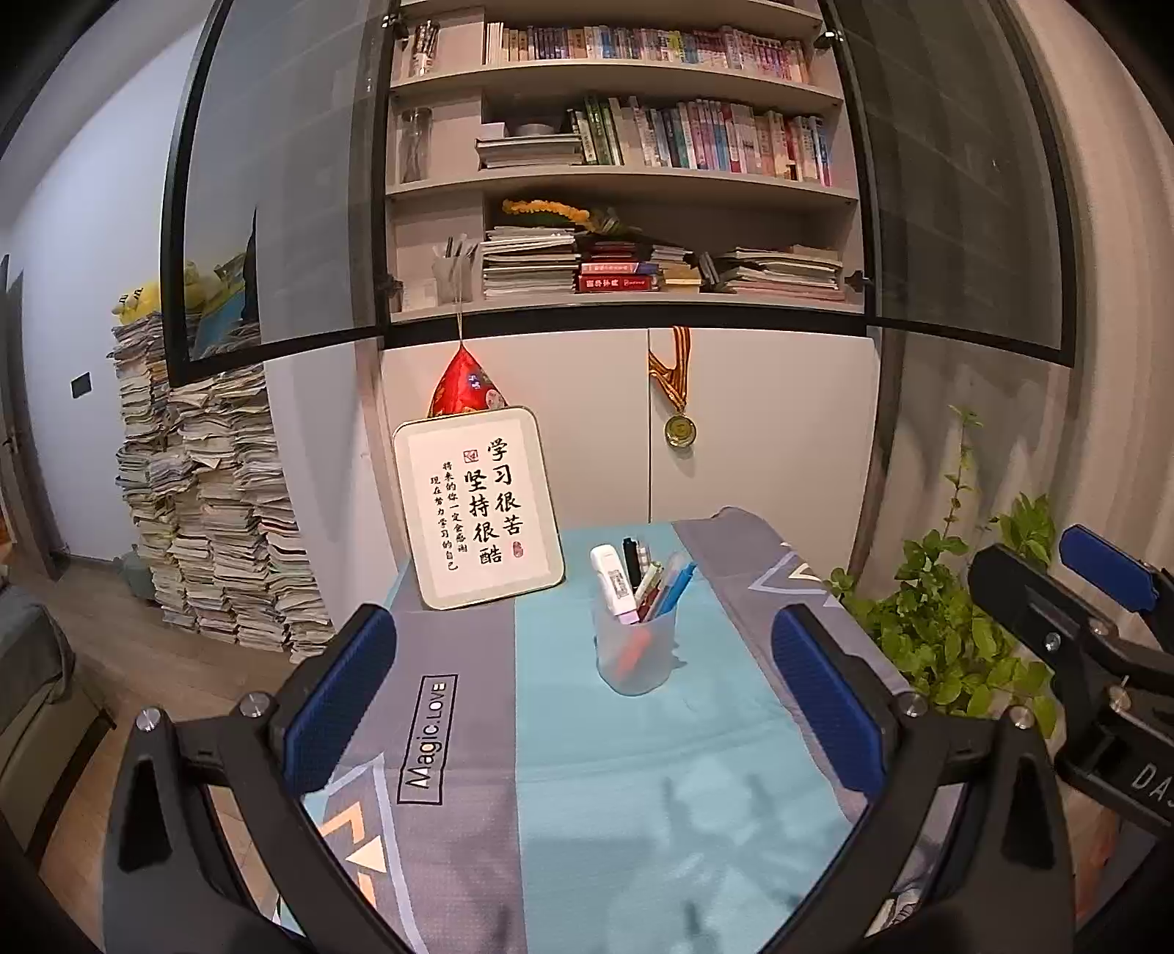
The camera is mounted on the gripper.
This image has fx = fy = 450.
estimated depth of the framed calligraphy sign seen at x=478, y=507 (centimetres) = 55.4
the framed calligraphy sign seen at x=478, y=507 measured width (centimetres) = 18.9
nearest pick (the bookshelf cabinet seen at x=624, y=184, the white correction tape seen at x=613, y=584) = white correction tape
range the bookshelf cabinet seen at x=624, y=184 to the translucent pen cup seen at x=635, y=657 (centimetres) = 85.9
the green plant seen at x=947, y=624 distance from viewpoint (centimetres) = 54.3
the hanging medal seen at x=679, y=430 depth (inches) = 33.4
